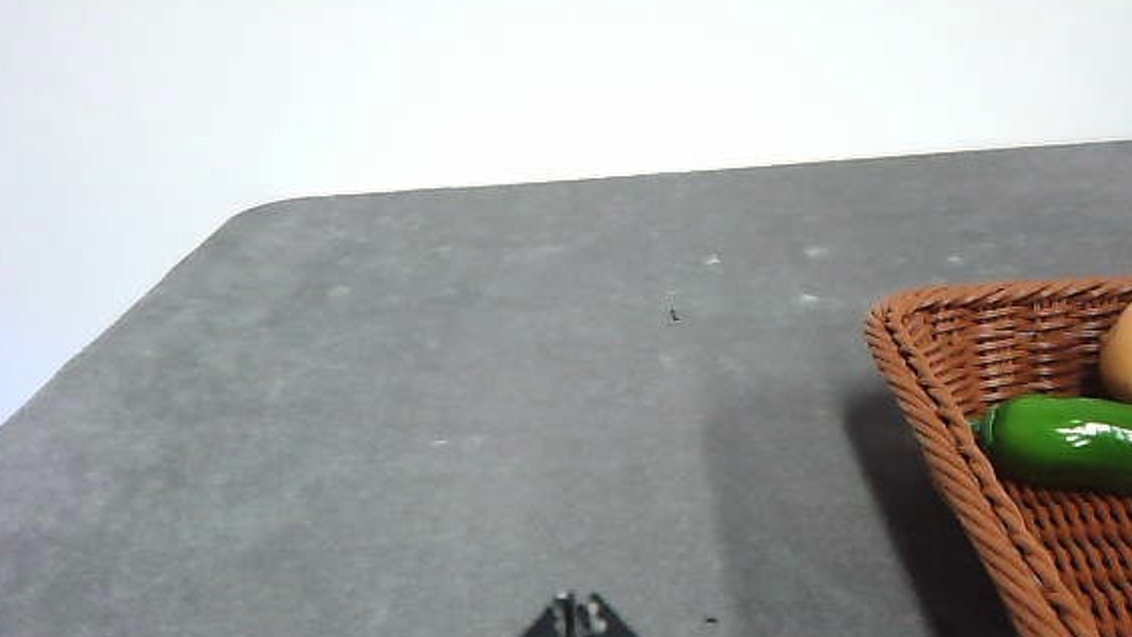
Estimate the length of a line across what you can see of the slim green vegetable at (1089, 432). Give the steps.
Real size ≈ 3.1 cm
Endpoints: (1084, 489), (1093, 399)
Size in the image = sqrt((1093 - 1084)^2 + (489 - 399)^2) = 90 px
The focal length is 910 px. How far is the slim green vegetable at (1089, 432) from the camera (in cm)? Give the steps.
Depth = focal length * real size / size in the image = 910 * 3.1 / 90 = 31.3 cm
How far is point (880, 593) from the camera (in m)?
0.306
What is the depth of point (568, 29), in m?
0.678
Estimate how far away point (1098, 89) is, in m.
0.698
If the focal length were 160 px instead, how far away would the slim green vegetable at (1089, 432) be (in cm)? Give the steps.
Depth = focal length * real size / size in the image = 160 * 3.1 / 90 = 5.5 cm
